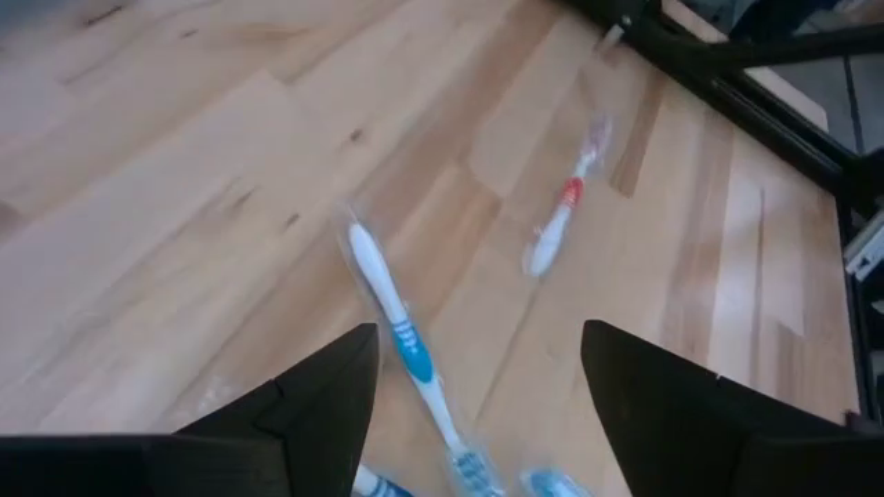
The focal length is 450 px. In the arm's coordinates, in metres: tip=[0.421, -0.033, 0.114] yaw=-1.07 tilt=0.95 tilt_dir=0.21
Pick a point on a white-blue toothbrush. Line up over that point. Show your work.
White-blue toothbrush: pixel (471, 467)
Where the gripper would land: (370, 422)
Gap right in the picture: about 0.046 m
Gap up in the picture: about -0.018 m
Picture right, in the arm's axes = (cos(yaw), sin(yaw)) = (cos(-1.07), sin(-1.07)) = (0.480, -0.877)
Picture up, in the arm's axes = (-sin(yaw), cos(yaw)) = (0.877, 0.480)
Move = gap right * picture right + gap up * picture up = 0.046 * (0.480, -0.877) + (-0.018) * (0.877, 0.480) = (0.006, -0.049) m
Target = tip + move = (0.421, -0.033) + (0.006, -0.049) = (0.427, -0.082) m
Distance to move = sqrt(0.006^2 + (-0.049)^2) = 0.049 m
Already lined up (within 0.02 m)? 0.049 >= 0.02, so no
